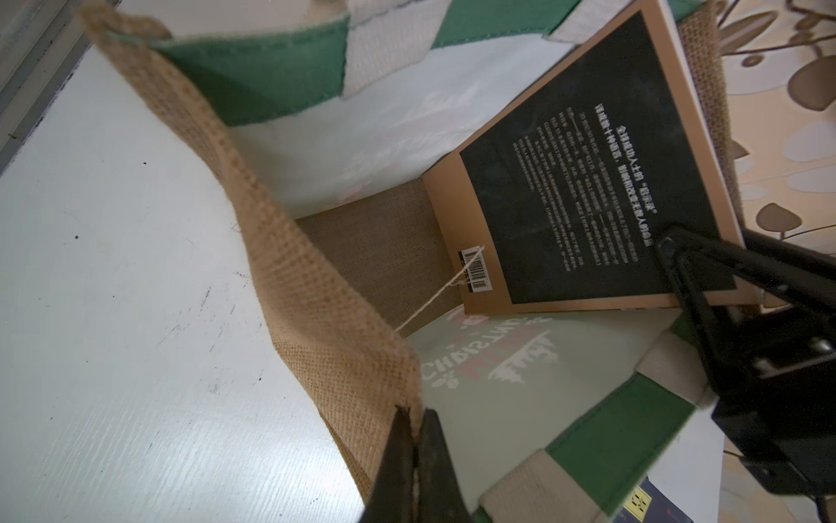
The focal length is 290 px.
[request] How far across, left or right, is the upright book at pixel [588, 181] from the jaws?
[reply] 11.3 centimeters to the right.
[request] Compute the distance along the gripper's forward axis from the finger tips to the upright book at pixel [588, 181].
[reply] 13.1 centimeters.
